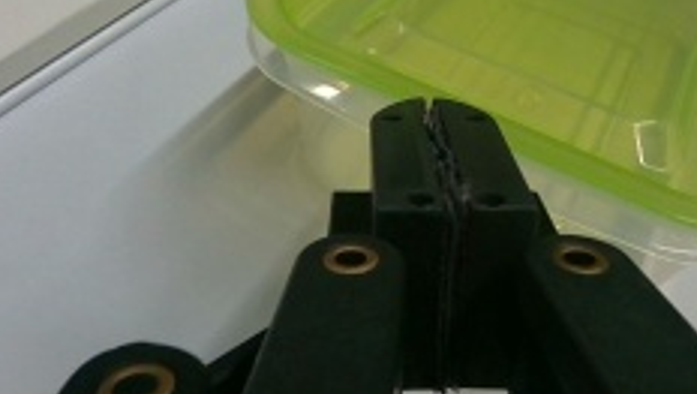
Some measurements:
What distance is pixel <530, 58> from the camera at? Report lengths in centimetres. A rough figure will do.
About 19 cm
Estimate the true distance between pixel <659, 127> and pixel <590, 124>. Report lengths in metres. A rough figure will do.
About 0.02 m
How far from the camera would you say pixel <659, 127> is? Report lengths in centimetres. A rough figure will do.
About 17 cm
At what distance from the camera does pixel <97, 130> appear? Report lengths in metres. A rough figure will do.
About 0.17 m
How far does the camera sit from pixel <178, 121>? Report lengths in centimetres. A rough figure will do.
About 17 cm
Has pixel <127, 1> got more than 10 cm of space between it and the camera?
Yes
